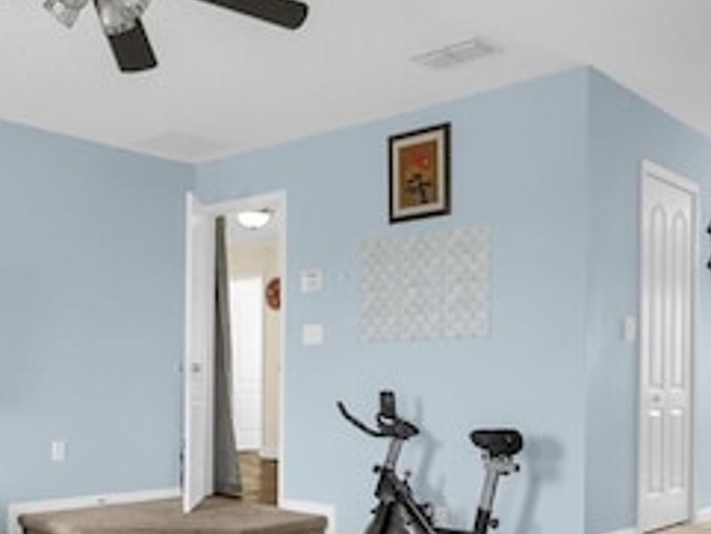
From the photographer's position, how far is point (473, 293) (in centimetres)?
466

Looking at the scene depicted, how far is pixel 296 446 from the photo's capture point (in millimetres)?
5340

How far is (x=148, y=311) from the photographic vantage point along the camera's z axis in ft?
18.9

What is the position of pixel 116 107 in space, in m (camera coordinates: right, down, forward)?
(-1.30, -0.84, 4.98)

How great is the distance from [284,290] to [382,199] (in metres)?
0.91

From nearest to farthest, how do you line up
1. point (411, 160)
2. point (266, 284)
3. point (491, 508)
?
point (491, 508) → point (411, 160) → point (266, 284)

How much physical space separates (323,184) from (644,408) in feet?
7.36

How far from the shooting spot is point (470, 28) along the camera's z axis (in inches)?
156

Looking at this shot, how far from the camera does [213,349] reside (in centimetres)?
583

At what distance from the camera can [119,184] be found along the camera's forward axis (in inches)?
225

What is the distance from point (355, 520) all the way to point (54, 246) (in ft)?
7.87

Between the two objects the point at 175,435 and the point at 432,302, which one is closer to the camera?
the point at 432,302

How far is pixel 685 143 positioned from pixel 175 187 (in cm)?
318

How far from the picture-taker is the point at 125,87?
4662 mm

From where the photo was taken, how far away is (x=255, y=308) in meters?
9.50

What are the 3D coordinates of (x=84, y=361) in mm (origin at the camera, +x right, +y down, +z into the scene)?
(-1659, 589, 5379)

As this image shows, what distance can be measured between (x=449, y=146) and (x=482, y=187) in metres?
0.32

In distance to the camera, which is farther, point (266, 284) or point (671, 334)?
point (266, 284)

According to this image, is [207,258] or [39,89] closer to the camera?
[39,89]

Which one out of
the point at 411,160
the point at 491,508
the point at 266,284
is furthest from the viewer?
the point at 266,284

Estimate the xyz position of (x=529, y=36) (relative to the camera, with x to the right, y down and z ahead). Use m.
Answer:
(0.75, -0.97, 4.06)

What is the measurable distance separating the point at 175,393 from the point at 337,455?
132 centimetres

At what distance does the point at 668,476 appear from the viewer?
4.91 metres
